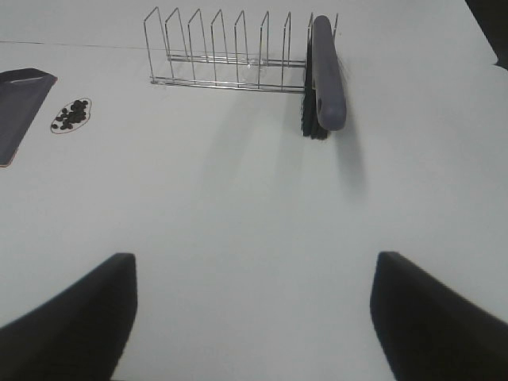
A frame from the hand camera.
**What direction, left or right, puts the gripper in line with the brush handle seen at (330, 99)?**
Right, that's it.

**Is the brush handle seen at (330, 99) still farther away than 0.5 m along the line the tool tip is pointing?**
no

